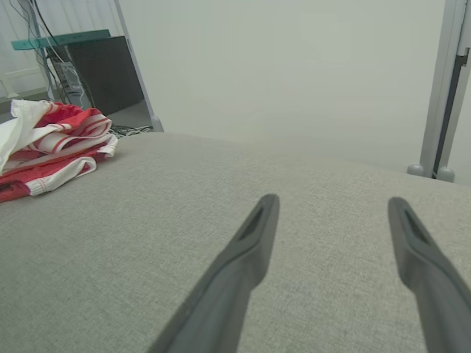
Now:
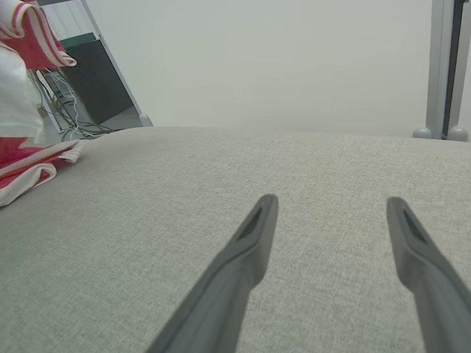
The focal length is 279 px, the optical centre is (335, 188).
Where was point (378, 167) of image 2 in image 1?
[384, 196]
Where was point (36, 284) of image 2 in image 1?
[103, 260]
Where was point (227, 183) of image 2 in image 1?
[260, 195]
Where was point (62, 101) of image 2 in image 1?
[67, 90]
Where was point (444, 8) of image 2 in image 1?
[445, 69]
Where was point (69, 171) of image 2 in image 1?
[104, 167]
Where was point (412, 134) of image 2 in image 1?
[406, 170]
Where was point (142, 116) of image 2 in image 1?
[154, 118]
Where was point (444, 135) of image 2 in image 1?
[434, 173]
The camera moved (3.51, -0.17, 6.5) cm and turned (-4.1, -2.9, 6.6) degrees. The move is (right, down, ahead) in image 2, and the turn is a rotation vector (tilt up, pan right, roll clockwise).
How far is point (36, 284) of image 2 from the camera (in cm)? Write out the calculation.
Same point in image 1: (103, 260)
Lens distortion: too large to triangulate
Depth ~ 19.9 cm
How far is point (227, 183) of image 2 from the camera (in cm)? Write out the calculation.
Same point in image 1: (260, 195)
Lens distortion: small
Without the rotation = (260, 195) rotated by (4.1, 2.9, -6.6) degrees = (275, 183)
Parallax in x = 275 - 227 = 48 px
Pixels from centre = 275 - 335 = -60 px
Depth = (focal length * move right - pixels from centre * move ahead) / parallax = (279 * 3.51 - (-60) * 6.5) / 48 = (979.29 - (-390)) / 48 = 1369.29 / 48 = 28.5 cm
